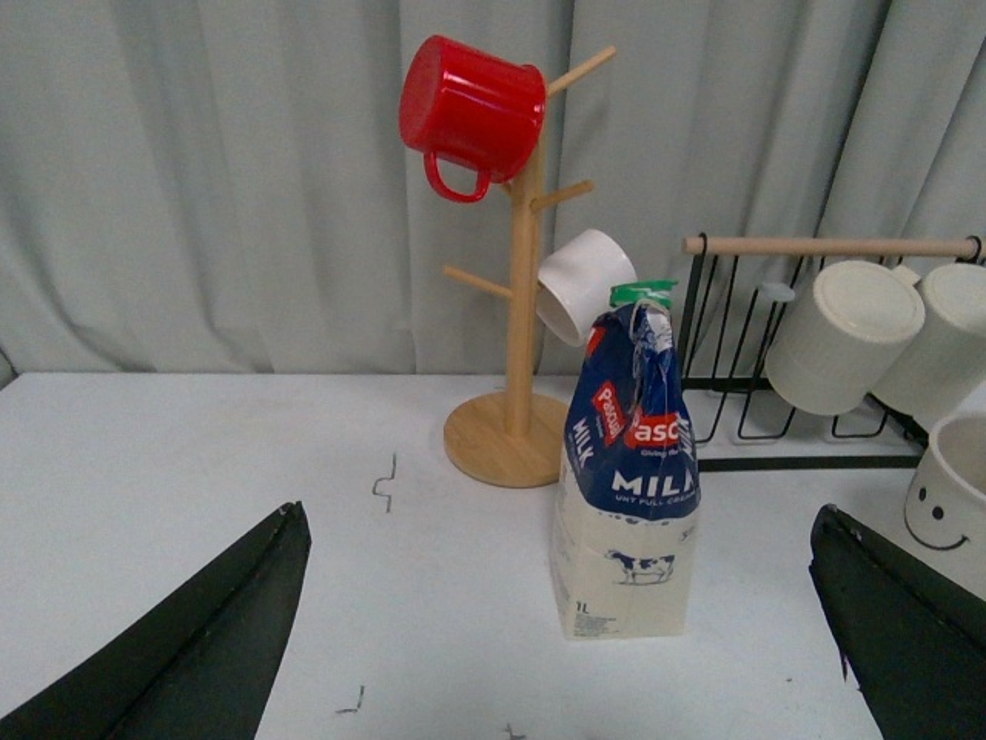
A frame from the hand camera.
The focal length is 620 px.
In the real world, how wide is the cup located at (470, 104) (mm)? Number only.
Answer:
88
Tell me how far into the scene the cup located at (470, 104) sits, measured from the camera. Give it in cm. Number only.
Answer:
35.7
